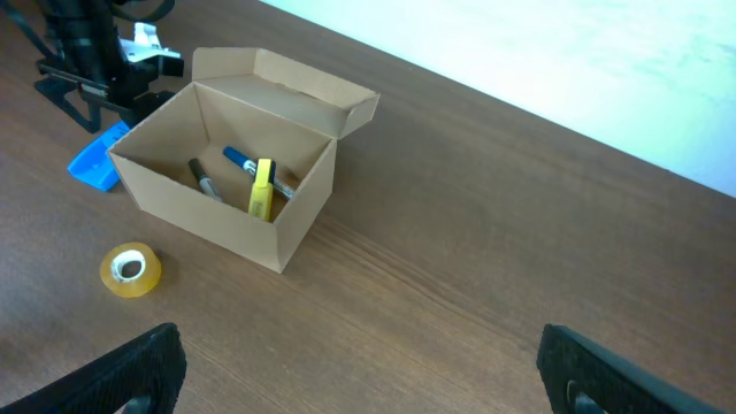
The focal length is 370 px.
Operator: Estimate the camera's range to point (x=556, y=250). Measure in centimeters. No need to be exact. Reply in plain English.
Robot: Point (x=556, y=250) appears at a camera distance of 49 cm.
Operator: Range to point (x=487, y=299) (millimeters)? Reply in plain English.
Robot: Point (x=487, y=299) has a depth from the camera of 436 mm.
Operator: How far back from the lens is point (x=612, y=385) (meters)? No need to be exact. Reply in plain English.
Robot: Point (x=612, y=385) has a depth from the camera of 0.07 m.
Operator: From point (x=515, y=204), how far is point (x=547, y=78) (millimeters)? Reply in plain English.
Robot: The distance from point (x=515, y=204) to point (x=547, y=78) is 234 mm.
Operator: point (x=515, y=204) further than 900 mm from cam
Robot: no
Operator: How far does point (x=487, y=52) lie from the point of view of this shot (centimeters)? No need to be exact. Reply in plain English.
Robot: Point (x=487, y=52) is at a depth of 62 cm.
